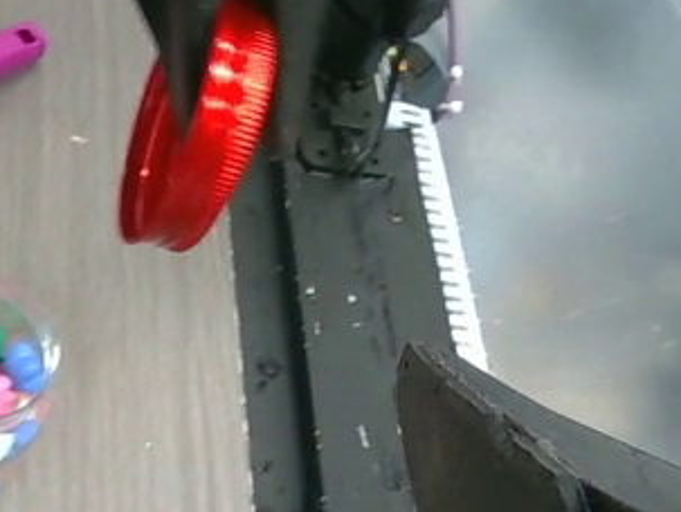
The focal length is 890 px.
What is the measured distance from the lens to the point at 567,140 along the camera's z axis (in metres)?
0.738

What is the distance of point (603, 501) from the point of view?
0.272ft

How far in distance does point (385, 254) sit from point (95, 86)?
0.716ft

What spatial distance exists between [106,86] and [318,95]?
0.149 metres

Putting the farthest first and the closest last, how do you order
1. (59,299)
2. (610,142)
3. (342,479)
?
(610,142) > (342,479) > (59,299)

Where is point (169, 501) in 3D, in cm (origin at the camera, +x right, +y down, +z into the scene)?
(-8.9, 12.8, 45.3)

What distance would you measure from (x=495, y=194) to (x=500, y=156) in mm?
38

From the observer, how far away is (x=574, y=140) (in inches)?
29.21

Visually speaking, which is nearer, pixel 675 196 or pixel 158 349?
pixel 158 349

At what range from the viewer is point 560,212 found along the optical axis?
69.4cm

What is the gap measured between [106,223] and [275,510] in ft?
0.627

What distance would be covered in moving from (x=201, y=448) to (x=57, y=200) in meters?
0.166

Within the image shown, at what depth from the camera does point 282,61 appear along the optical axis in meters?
0.190

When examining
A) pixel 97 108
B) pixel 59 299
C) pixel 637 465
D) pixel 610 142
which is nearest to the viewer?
pixel 637 465

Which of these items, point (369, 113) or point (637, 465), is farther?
point (369, 113)

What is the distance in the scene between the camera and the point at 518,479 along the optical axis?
0.325 ft

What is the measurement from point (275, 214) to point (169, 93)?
1.277 feet

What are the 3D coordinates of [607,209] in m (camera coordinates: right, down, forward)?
(0.203, -0.036, 0.720)

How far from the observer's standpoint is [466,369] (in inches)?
5.13

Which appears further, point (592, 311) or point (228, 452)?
point (592, 311)

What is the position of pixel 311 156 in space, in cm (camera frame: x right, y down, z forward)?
(-2.1, -6.7, 59.8)

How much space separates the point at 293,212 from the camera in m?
0.577

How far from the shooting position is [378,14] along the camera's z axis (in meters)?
0.556
